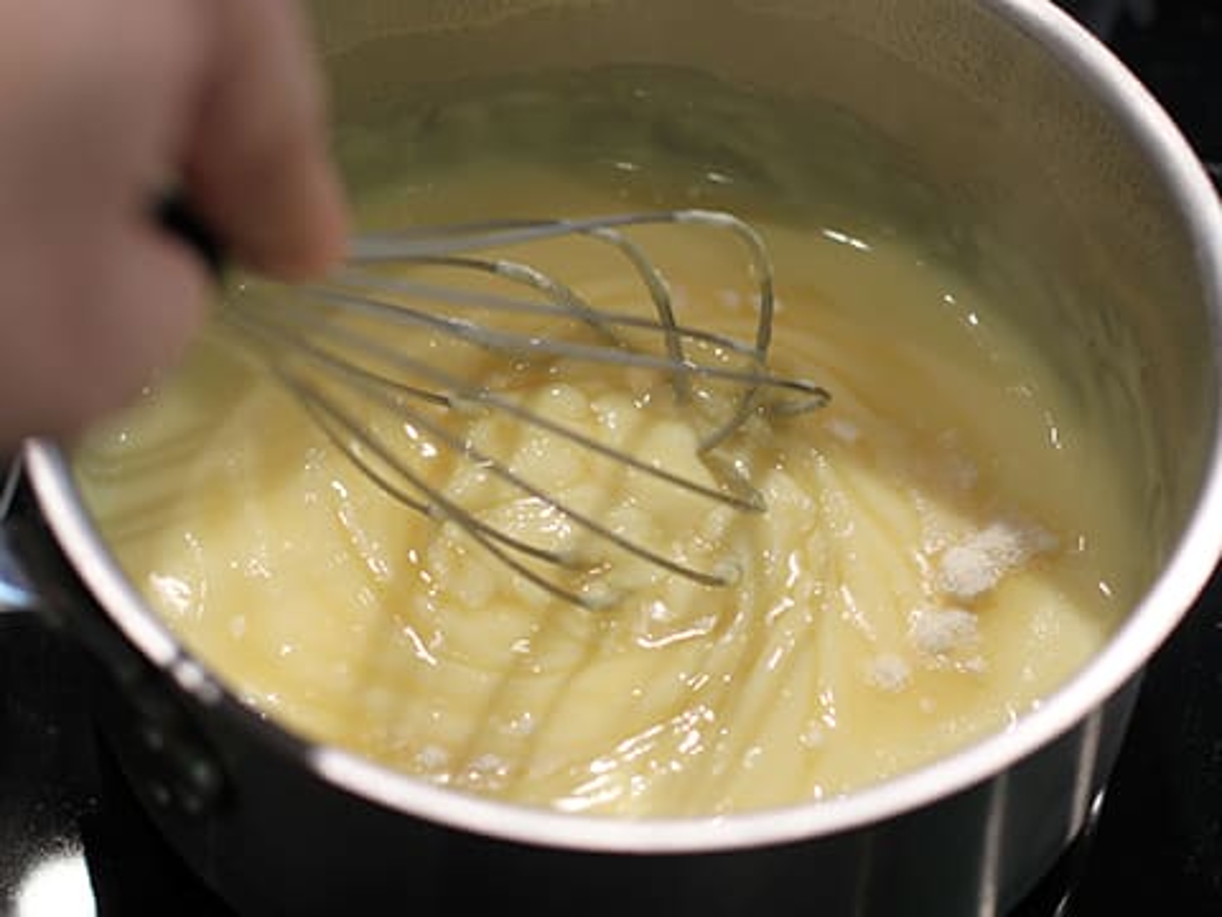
Q: How far away from the viewer does the yellow cream mixture sit?
Options: 419 millimeters | 258 millimeters
A: 419 millimeters
Q: Determine the physical width of the whisk.
Options: 59 millimeters | 97 millimeters
A: 59 millimeters
Q: What is the longest measurement of the yellow cream mixture?
Options: 87 millimeters | 170 millimeters | 45 millimeters | 332 millimeters
A: 170 millimeters
Q: Please report the distance between the lens and the whisk.
Options: 1475 millimeters | 820 millimeters | 253 millimeters | 456 millimeters
A: 456 millimeters
Q: How far would I have to move to get from the yellow cream mixture near (681, 671) to the whisk near (523, 337) in a straight line?
Options: 308 millimeters | 149 millimeters | 72 millimeters
A: 72 millimeters
